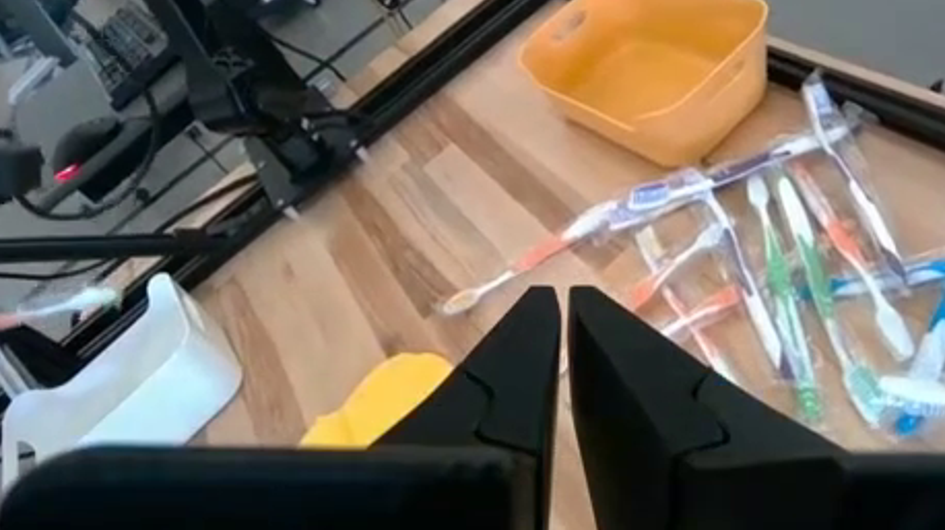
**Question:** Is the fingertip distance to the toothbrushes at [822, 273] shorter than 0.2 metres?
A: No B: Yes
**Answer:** A

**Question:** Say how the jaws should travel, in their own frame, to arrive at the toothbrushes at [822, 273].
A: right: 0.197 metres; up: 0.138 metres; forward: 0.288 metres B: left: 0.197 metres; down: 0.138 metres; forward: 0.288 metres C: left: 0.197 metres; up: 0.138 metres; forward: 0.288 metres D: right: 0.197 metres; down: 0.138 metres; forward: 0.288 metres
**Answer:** D

